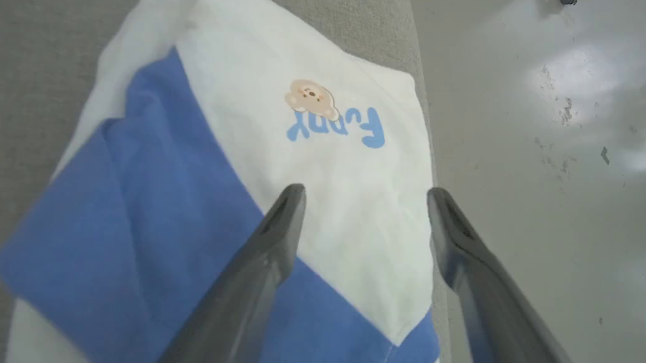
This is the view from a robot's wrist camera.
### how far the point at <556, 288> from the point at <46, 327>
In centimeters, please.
91.8

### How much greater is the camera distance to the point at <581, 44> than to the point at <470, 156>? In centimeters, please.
23.8

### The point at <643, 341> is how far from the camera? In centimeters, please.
79.2

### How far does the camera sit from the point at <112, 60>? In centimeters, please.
13.7

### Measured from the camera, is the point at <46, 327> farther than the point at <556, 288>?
no

